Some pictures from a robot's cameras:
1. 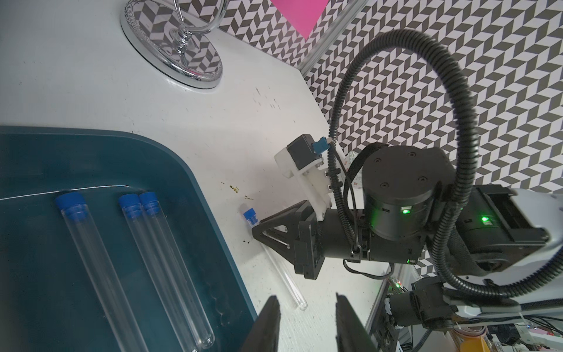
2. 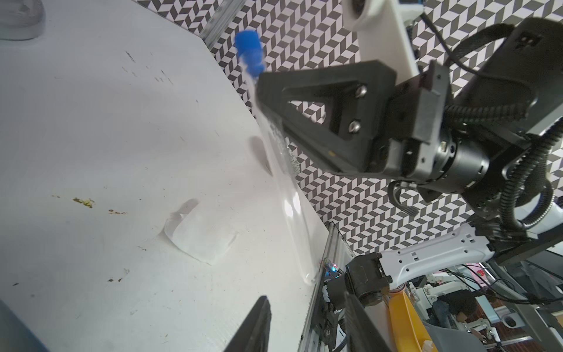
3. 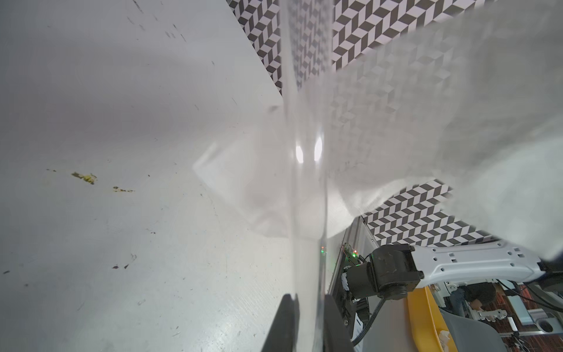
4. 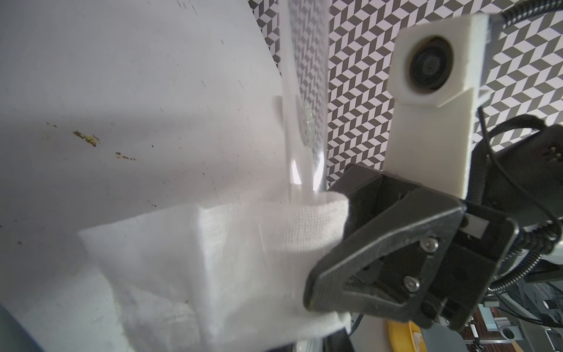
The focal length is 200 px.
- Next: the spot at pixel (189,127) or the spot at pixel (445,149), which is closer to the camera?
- the spot at pixel (445,149)
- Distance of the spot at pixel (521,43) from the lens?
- 42.8 centimetres
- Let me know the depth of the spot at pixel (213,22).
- 36.3 centimetres
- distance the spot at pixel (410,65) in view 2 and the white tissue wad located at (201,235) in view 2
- 29.1 centimetres
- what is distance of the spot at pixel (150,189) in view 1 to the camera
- 21.8 centimetres
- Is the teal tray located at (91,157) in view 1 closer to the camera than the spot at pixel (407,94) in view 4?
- no
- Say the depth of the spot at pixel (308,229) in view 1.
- 20.6 centimetres
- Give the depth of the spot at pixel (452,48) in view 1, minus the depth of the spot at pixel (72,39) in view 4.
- 35.9 centimetres
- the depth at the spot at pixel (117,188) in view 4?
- 16.8 centimetres
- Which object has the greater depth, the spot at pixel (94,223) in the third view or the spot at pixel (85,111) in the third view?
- the spot at pixel (85,111) in the third view
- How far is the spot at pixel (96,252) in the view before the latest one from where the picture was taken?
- 16.0 centimetres
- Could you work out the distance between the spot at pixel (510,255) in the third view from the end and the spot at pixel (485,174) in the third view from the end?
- 22.5 centimetres
